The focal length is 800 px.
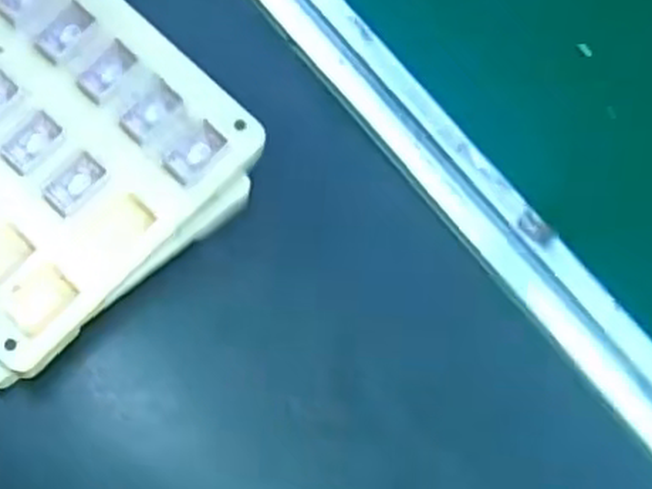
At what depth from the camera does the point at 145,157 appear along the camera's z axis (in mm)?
408

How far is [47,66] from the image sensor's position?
410 mm

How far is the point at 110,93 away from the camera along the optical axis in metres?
0.41

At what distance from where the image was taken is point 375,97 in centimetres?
49.9

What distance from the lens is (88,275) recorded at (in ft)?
1.28

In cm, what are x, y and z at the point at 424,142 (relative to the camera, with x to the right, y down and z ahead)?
(5.2, -5.7, 49.7)

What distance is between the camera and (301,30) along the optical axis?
19.93 inches

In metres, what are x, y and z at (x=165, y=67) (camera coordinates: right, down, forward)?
(-0.085, -0.092, 0.421)

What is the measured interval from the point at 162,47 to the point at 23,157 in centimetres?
9.3

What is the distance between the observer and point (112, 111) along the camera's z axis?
413mm

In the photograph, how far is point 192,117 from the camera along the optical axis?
0.42 metres

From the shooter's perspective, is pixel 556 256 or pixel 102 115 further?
pixel 556 256

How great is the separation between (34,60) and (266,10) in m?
0.16

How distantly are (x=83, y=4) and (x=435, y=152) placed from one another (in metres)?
0.22

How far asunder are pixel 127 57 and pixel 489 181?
0.22 metres

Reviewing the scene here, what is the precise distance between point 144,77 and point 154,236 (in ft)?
0.28

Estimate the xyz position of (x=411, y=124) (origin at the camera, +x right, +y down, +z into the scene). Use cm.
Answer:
(4.4, -6.8, 49.8)

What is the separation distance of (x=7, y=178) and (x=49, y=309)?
71 mm

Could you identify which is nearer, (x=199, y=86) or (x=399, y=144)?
(x=199, y=86)

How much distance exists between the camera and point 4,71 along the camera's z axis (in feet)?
1.33
